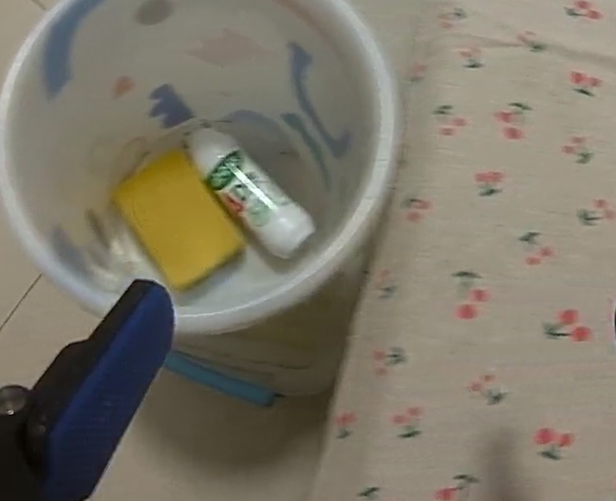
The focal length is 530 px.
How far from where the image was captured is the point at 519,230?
19.9cm

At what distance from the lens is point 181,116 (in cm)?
38.1

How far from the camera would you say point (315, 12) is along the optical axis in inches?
9.52

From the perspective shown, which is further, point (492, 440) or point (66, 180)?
point (66, 180)

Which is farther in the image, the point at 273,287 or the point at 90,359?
the point at 273,287

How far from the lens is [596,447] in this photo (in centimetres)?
17.4

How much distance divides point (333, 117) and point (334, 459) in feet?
0.624

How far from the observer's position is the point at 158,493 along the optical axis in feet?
1.549

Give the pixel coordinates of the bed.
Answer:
[587,147]

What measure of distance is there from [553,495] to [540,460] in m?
0.016

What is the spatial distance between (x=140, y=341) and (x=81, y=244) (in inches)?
7.91

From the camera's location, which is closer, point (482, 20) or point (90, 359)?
point (90, 359)

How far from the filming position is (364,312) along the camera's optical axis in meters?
0.209

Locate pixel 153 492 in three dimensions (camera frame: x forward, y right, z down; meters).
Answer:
(0.472, -0.157, 0.243)

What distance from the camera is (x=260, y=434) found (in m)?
0.487

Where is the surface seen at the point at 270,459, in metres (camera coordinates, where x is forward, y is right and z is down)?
(0.482, -0.041, 0.201)

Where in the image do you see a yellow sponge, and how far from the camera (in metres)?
(176, 228), 0.360 metres

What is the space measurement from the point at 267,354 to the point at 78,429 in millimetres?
302

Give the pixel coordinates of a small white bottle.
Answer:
[250,193]

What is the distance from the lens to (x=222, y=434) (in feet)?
1.593
